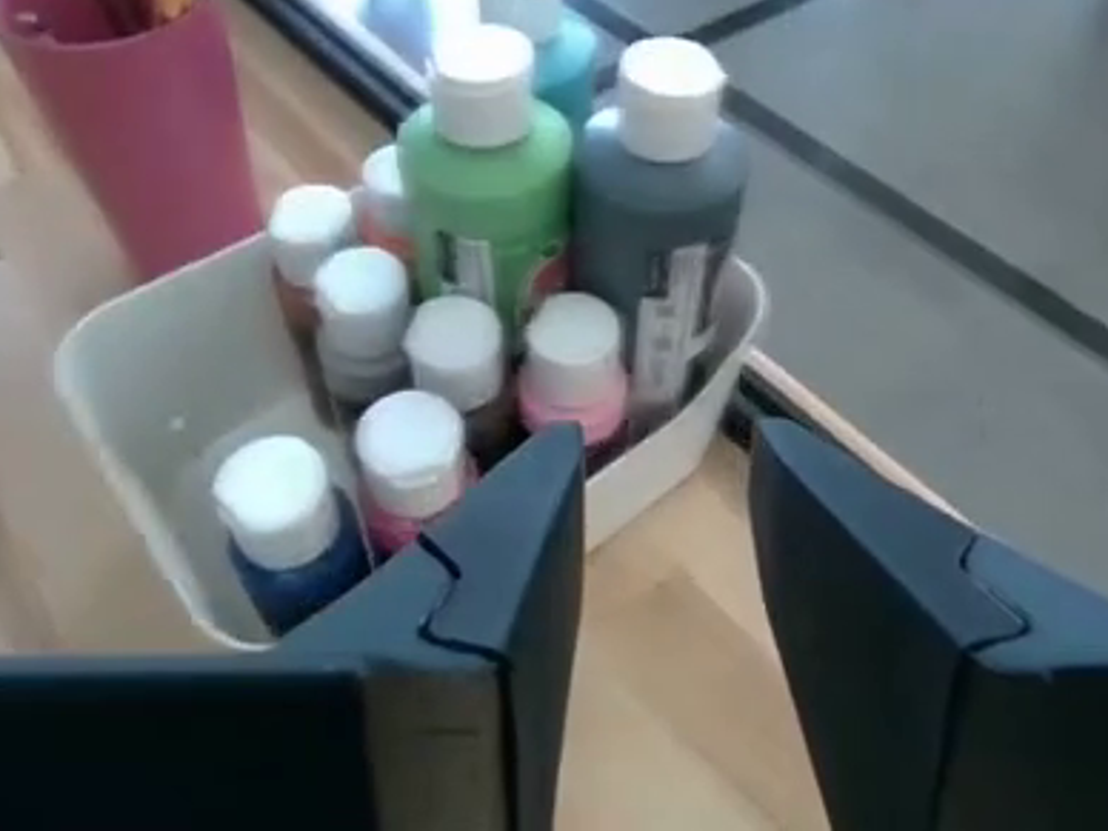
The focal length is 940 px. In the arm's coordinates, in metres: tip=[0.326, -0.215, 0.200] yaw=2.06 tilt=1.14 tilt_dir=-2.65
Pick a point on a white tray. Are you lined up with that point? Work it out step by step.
White tray: pixel (147, 418)
Spot straight below the gripper: below the picture
Gap right in the picture ≈ -0.167 m
Gap up in the picture ≈ 0.133 m
Picture right, in the arm's axes = (cos(yaw), sin(yaw)) = (cos(2.06), sin(2.06)) = (-0.470, 0.883)
Picture up, in the arm's axes = (-sin(yaw), cos(yaw)) = (-0.883, -0.470)
Move = gap right × picture right + gap up × picture up = -0.167 × (-0.470, 0.883) + 0.133 × (-0.883, -0.470) = (-0.039, -0.210) m
Target = tip + move = (0.326, -0.215) + (-0.039, -0.210) = (0.287, -0.425) m
Length of the move = √((-0.039)² + (-0.210)²) = 0.214 m
Lined up (within 0.02 m)? 0.214 ≥ 0.02, so no
